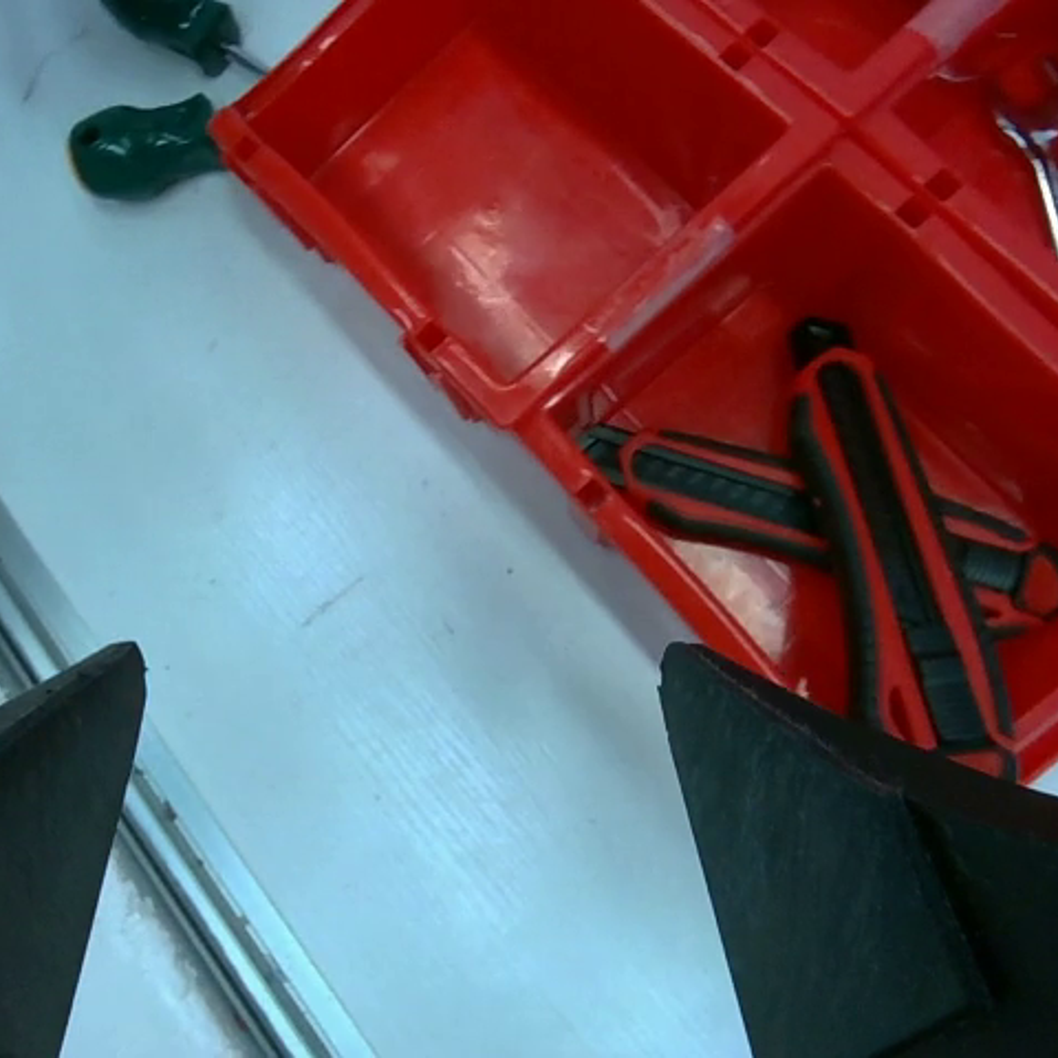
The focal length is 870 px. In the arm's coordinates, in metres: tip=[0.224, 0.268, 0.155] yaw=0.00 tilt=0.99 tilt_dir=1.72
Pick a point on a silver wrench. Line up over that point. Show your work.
Silver wrench: at (1039, 155)
Spot straight below the gripper: (503, 659)
Offset right in the image ≈ 0.184 m
Offset up in the image ≈ 0.167 m
Image right, in the arm's axes = (cos(yaw), sin(yaw)) = (cos(0.00), sin(0.00)) = (1.000, 0.000)
Image up, in the arm's axes = (-sin(yaw), cos(yaw)) = (0.000, 1.000)
Move = offset right × image right + offset up × image up = 0.184 × (1.000, 0.000) + 0.167 × (0.000, 1.000) = (0.184, 0.167) m
New position = tip + move = (0.224, 0.268) + (0.184, 0.167) = (0.408, 0.435) m
Length of the move = √(0.184² + 0.167²) = 0.248 m
Already lined up (within 0.02 m)? 0.248 ≥ 0.02, so no
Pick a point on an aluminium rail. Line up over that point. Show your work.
Aluminium rail: at (25, 638)
Spot straight below the gripper: (503, 659)
Offset right in the image ≈ -0.195 m
Offset up in the image ≈ 0.009 m
Image right, in the arm's axes = (cos(yaw), sin(yaw)) = (cos(0.00), sin(0.00)) = (1.000, 0.000)
Image up, in the arm's axes = (-sin(yaw), cos(yaw)) = (0.000, 1.000)
Move = offset right × image right + offset up × image up = -0.195 × (1.000, 0.000) + 0.009 × (0.000, 1.000) = (-0.195, 0.009) m
New position = tip + move = (0.224, 0.268) + (-0.195, 0.009) = (0.029, 0.277) m
Length of the move = √((-0.195)² + 0.009²) = 0.195 m
Already lined up (within 0.02 m)? 0.195 ≥ 0.02, so no
